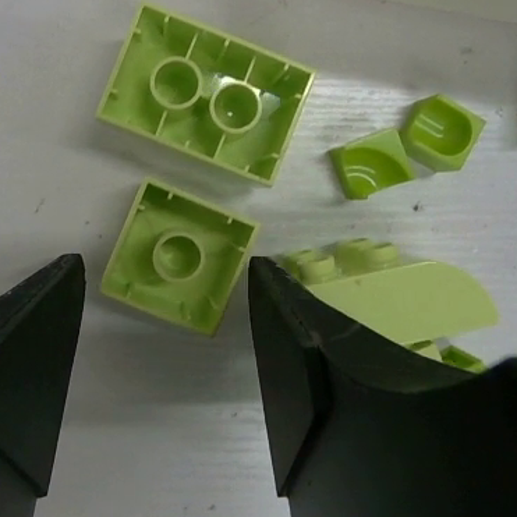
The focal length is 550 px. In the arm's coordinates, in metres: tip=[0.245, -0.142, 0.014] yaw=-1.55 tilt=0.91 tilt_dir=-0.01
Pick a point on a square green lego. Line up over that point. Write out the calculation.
Square green lego: pixel (180, 255)
Where the gripper would land: (173, 267)
Offset right in the picture ≈ 0.002 m
Offset up in the picture ≈ 0.003 m
Picture right, in the arm's axes = (cos(yaw), sin(yaw)) = (cos(-1.55), sin(-1.55)) = (0.021, -1.000)
Picture up, in the arm's axes = (-sin(yaw), cos(yaw)) = (1.000, 0.021)
Move = offset right × picture right + offset up × picture up = 0.002 × (0.021, -1.000) + 0.003 × (1.000, 0.021) = (0.003, -0.002) m
Target = tip + move = (0.245, -0.142) + (0.003, -0.002) = (0.248, -0.144) m
Length of the move = √(0.003² + (-0.002)²) = 0.004 m
Lined up to begin with (within 0.02 m)? 0.004 < 0.02, so yes
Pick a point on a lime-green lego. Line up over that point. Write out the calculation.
Lime-green lego: pixel (193, 88)
Where the gripper would land: (173, 267)
Offset right in the picture ≈ 0.005 m
Offset up in the picture ≈ 0.046 m
Picture right, in the arm's axes = (cos(yaw), sin(yaw)) = (cos(-1.55), sin(-1.55)) = (0.021, -1.000)
Picture up, in the arm's axes = (-sin(yaw), cos(yaw)) = (1.000, 0.021)
Move = offset right × picture right + offset up × picture up = 0.005 × (0.021, -1.000) + 0.046 × (1.000, 0.021) = (0.046, -0.004) m
Target = tip + move = (0.245, -0.142) + (0.046, -0.004) = (0.291, -0.146) m
Length of the move = √(0.046² + (-0.004)²) = 0.046 m
Lined up to begin with (within 0.02 m)? 0.046 ≥ 0.02, so no
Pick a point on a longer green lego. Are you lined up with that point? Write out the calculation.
Longer green lego: pixel (418, 301)
Where the gripper would land: (173, 267)
Offset right in the picture ≈ 0.058 m
Offset up in the picture ≈ -0.006 m
Picture right, in the arm's axes = (cos(yaw), sin(yaw)) = (cos(-1.55), sin(-1.55)) = (0.021, -1.000)
Picture up, in the arm's axes = (-sin(yaw), cos(yaw)) = (1.000, 0.021)
Move = offset right × picture right + offset up × picture up = 0.058 × (0.021, -1.000) + (-0.006) × (1.000, 0.021) = (-0.005, -0.058) m
Target = tip + move = (0.245, -0.142) + (-0.005, -0.058) = (0.240, -0.200) m
Length of the move = √((-0.005)² + (-0.058)²) = 0.058 m
Lined up (within 0.02 m)? 0.058 ≥ 0.02, so no
